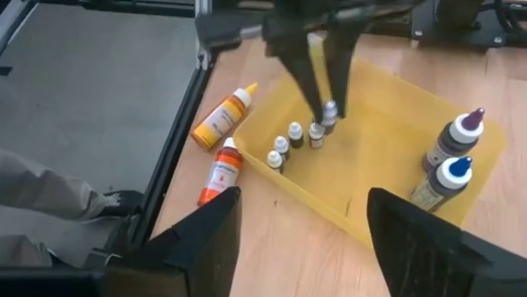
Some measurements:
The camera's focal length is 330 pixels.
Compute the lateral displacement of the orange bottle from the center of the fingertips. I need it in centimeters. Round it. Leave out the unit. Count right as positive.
-8

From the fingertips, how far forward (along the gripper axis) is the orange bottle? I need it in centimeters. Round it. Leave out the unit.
33

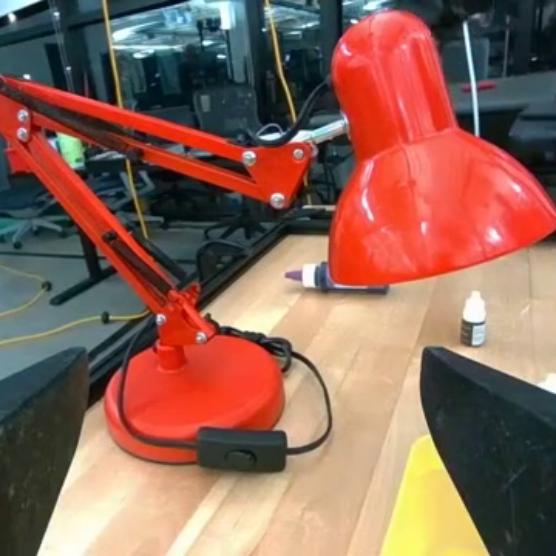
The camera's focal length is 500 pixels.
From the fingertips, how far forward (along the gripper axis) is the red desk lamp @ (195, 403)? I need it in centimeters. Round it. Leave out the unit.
22

